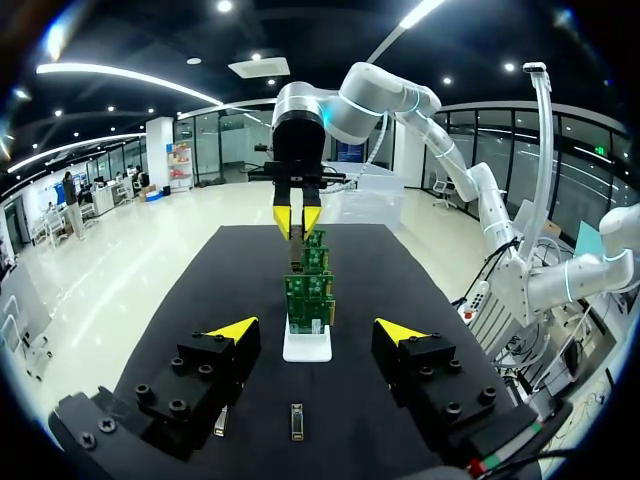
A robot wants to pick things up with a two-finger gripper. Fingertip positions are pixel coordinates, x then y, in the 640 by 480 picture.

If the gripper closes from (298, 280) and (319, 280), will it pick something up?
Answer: No

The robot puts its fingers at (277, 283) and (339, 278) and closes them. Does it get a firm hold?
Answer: Yes

